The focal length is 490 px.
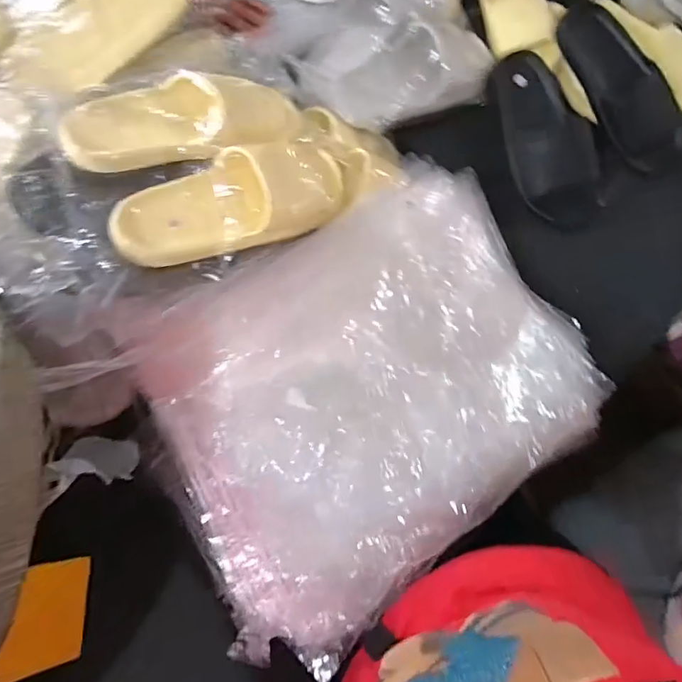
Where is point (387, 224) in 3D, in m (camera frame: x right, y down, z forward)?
(0.054, -0.134, 0.539)

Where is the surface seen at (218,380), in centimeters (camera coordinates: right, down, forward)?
(-12.2, 3.5, 54.5)

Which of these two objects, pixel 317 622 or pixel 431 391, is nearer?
pixel 317 622

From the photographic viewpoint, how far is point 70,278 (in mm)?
524

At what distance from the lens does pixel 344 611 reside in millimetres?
472

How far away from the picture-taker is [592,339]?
787 millimetres

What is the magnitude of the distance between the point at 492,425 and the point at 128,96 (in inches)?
20.17

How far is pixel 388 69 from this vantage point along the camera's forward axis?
2.073 ft

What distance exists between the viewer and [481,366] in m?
0.546

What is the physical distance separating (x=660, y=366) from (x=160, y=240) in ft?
2.318

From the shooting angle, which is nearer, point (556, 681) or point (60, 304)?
point (556, 681)

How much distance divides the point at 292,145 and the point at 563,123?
1.274ft

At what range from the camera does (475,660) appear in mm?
244

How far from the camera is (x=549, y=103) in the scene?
64.1 centimetres

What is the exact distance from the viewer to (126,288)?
48.9cm

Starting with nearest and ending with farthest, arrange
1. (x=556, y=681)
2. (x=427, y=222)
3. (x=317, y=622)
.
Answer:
(x=556, y=681) → (x=317, y=622) → (x=427, y=222)

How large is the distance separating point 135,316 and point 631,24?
885mm

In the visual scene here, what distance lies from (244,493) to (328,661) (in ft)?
0.515

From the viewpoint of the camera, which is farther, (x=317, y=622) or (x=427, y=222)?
(x=427, y=222)

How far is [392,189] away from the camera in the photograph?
532mm

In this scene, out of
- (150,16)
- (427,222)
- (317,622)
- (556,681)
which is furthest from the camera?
(150,16)

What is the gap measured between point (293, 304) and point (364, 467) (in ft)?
0.606

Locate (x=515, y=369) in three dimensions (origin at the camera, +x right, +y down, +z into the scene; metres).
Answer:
(0.194, 0.029, 0.534)
